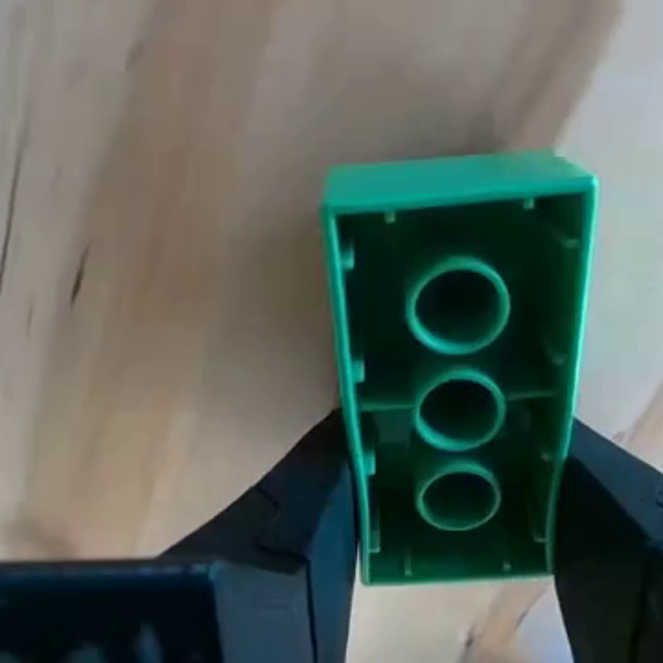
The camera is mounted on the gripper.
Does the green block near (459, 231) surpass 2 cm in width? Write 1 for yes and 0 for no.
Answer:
1
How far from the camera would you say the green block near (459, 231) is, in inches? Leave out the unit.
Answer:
3.1
